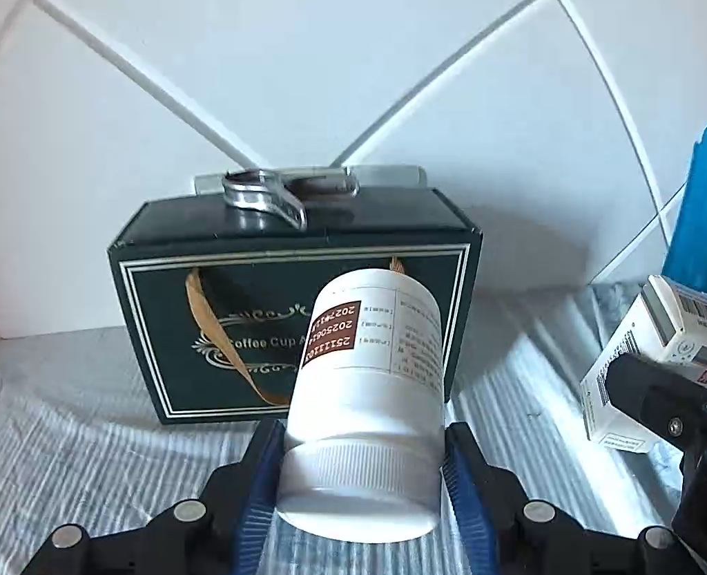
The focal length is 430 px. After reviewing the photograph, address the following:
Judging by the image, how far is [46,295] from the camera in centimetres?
35.1

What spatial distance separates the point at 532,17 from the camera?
34.4 cm

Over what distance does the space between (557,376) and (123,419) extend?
1.386 ft

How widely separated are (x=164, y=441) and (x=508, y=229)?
1.404 feet

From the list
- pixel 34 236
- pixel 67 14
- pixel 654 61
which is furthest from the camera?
pixel 654 61

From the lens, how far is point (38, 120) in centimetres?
26.8

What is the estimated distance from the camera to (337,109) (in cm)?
35.5

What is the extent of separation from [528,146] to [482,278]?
17.2 cm

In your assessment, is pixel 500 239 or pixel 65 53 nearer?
pixel 65 53

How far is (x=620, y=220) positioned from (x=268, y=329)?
19.39 inches

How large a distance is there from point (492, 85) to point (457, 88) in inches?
1.60

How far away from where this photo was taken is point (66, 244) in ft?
1.10

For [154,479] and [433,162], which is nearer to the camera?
[154,479]

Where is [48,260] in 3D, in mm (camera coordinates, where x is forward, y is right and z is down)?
(335, -295, -32)

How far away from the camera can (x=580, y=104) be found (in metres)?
0.41

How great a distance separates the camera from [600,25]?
0.36m

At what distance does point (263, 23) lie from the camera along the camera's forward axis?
0.30 metres

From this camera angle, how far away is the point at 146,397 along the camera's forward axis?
36.2 cm

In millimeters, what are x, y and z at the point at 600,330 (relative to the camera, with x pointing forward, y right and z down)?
(468, 309, 49)

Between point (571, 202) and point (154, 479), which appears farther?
point (571, 202)

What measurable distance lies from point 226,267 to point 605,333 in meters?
0.45

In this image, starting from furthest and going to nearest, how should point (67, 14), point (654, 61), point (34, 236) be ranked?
point (654, 61), point (34, 236), point (67, 14)

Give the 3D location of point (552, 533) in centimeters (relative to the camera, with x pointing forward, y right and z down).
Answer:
(7.2, 4.2, 5.1)
